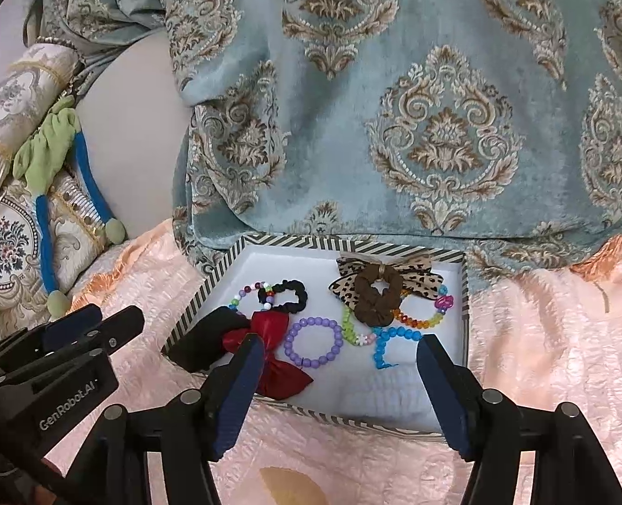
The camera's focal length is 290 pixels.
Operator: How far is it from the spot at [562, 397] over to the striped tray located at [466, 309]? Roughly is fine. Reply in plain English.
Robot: Straight-line distance, the spot at [562, 397] to the striped tray located at [466, 309]: 154 mm.
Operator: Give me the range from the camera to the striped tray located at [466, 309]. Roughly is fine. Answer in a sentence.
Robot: The distance from the camera to the striped tray located at [466, 309] is 261 mm.
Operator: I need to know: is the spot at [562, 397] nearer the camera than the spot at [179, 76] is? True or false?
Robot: True
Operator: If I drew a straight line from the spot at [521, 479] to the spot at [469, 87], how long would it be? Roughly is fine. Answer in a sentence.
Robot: The distance of the spot at [521, 479] from the spot at [469, 87] is about 451 mm.
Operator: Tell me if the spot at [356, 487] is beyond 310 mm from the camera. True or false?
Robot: False
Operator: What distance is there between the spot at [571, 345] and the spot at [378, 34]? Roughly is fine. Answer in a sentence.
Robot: Between the spot at [571, 345] and the spot at [378, 34], the distance is 471 mm.
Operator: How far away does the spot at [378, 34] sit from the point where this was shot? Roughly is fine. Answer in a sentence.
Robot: The spot at [378, 34] has a depth from the camera of 312 mm.
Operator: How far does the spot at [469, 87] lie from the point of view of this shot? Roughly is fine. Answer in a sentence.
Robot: Along the camera's viewing axis, the spot at [469, 87] is 291 mm out.
